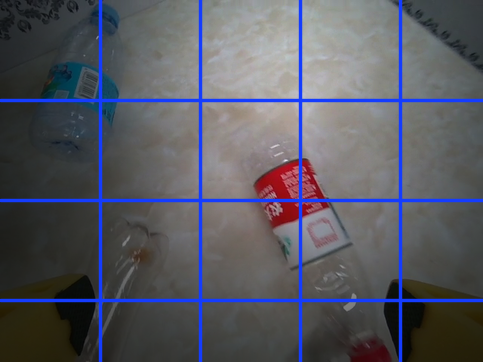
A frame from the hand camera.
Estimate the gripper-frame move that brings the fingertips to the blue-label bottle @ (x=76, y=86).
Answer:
To touch the blue-label bottle @ (x=76, y=86), the robot must shift its gripper 0.157 m to the left, 0.032 m up and 0.226 m forward.
